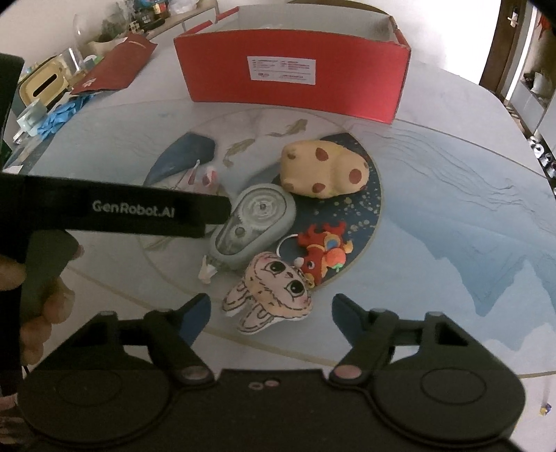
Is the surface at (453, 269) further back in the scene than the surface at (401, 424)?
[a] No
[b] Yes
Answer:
b
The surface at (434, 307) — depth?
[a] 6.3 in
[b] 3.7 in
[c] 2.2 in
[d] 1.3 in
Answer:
a
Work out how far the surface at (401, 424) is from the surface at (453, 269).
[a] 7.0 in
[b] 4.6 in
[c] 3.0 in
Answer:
a
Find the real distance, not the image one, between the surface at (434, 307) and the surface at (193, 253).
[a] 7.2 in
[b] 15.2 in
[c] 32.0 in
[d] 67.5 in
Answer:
a
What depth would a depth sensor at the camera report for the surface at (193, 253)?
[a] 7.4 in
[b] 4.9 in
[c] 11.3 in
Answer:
a
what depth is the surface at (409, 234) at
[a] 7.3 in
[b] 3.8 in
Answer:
a
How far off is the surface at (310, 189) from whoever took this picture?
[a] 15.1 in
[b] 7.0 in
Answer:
b
